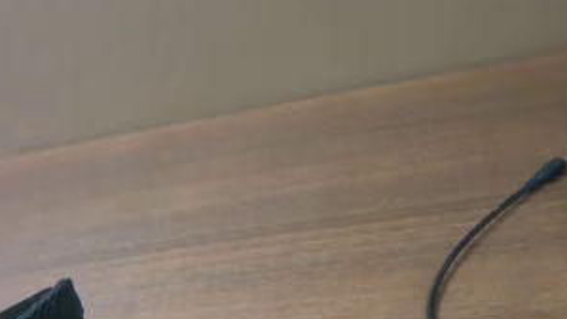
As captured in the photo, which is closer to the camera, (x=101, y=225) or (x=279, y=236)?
(x=279, y=236)

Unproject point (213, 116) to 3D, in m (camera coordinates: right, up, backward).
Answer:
(-0.074, 0.048, -0.695)

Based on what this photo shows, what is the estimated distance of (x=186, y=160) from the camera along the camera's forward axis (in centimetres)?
62.0

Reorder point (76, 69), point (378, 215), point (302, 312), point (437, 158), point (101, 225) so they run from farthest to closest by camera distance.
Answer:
1. point (76, 69)
2. point (101, 225)
3. point (437, 158)
4. point (378, 215)
5. point (302, 312)

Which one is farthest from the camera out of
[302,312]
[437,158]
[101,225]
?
[101,225]

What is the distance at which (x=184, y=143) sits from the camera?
0.66 meters

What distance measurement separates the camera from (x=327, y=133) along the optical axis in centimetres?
57.3

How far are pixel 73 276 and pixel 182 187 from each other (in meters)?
0.12

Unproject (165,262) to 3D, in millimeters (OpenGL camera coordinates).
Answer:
(-84, -74, -480)

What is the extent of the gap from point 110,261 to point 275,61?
0.847 feet

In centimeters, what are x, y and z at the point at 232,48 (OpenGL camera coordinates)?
(-5.2, 11.7, -65.0)

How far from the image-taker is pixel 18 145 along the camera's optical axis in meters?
0.78

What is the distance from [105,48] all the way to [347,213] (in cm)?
36.5

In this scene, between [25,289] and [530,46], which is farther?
[530,46]

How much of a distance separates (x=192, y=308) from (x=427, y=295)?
15.7 centimetres

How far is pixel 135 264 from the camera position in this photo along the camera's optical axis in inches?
19.34

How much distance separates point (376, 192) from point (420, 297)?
0.12 m

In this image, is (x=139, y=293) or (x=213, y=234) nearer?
(x=139, y=293)

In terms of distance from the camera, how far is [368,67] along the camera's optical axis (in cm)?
62.8

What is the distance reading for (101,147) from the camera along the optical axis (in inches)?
28.28

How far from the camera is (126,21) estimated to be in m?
0.66

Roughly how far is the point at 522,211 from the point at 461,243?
0.05m

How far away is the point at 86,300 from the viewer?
1.556 ft
